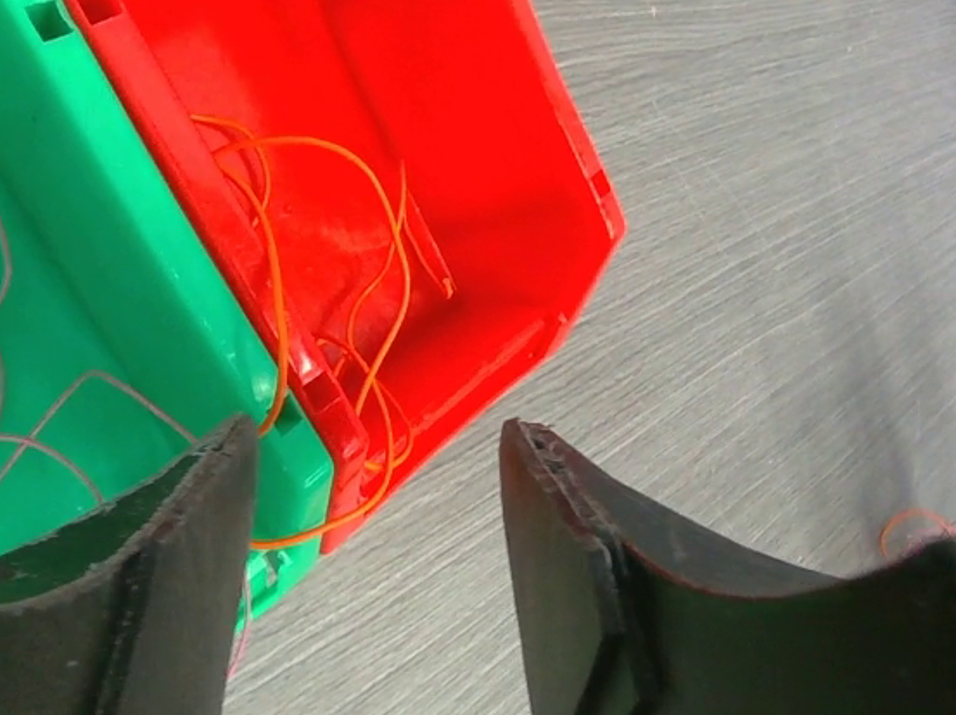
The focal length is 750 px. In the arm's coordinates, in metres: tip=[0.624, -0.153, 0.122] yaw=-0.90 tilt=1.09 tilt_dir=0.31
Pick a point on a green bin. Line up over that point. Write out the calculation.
Green bin: pixel (102, 163)
Going straight down, the gripper lands at: (335, 427)
Offset right in the image ≈ -0.052 m
Offset up in the image ≈ 0.050 m
Image right, in the arm's axes = (cos(yaw), sin(yaw)) = (cos(-0.90), sin(-0.90)) = (0.622, -0.783)
Image up, in the arm's axes = (-sin(yaw), cos(yaw)) = (0.783, 0.622)
Move = offset right × image right + offset up × image up = -0.052 × (0.622, -0.783) + 0.050 × (0.783, 0.622) = (0.007, 0.072) m
New position = tip + move = (0.624, -0.153) + (0.007, 0.072) = (0.631, -0.081) m
Length of the move = √(0.007² + 0.072²) = 0.072 m
Lined up already (within 0.02 m)? 0.072 ≥ 0.02, so no
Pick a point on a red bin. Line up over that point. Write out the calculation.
Red bin: pixel (415, 78)
Going straight down, the gripper lands at: (335, 427)
Offset right in the image ≈ 0.052 m
Offset up in the image ≈ 0.112 m
Image right, in the arm's axes = (cos(yaw), sin(yaw)) = (cos(-0.90), sin(-0.90)) = (0.622, -0.783)
Image up, in the arm's axes = (-sin(yaw), cos(yaw)) = (0.783, 0.622)
Move = offset right × image right + offset up × image up = 0.052 × (0.622, -0.783) + 0.112 × (0.783, 0.622) = (0.120, 0.029) m
New position = tip + move = (0.624, -0.153) + (0.120, 0.029) = (0.744, -0.124) m
Length of the move = √(0.120² + 0.029²) = 0.123 m
Lined up already (within 0.02 m)? 0.123 ≥ 0.02, so no
